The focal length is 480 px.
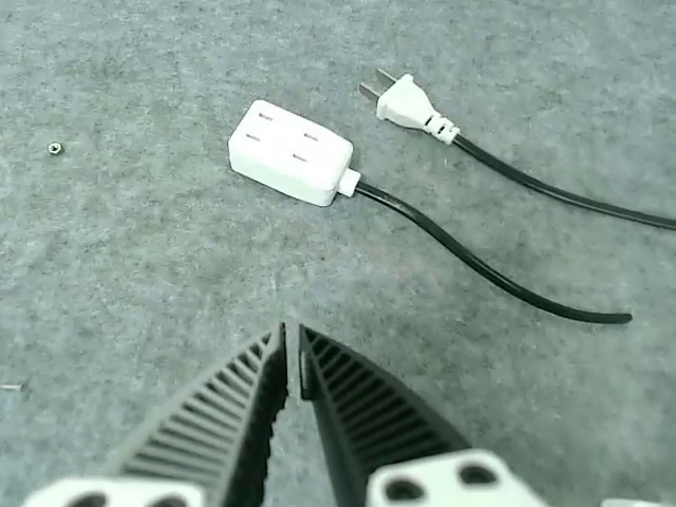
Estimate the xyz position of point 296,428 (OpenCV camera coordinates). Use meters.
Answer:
(-0.012, 0.068, 0.183)

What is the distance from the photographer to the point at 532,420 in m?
0.194

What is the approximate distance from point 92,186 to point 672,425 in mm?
266

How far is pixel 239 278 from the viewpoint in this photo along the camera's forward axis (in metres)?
0.201

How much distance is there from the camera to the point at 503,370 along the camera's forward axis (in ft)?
0.653

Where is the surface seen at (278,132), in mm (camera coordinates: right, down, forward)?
(-21, -51, 206)

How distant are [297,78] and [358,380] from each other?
0.180 meters

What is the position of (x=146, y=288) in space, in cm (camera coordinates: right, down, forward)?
(-7.3, 1.6, 19.5)

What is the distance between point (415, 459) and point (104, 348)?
0.475 feet

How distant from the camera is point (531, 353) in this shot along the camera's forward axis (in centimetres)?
20.3

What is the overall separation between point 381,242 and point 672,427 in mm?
143

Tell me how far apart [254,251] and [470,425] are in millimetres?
112

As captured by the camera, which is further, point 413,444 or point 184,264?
point 184,264

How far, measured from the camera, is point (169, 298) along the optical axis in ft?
0.641

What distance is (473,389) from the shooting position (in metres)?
0.195

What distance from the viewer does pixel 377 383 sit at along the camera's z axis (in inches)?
4.03

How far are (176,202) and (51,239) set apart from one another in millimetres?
52

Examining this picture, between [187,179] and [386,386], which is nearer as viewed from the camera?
[386,386]

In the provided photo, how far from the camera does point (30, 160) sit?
0.693 ft

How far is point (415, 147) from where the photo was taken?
234 mm

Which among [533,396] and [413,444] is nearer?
[413,444]
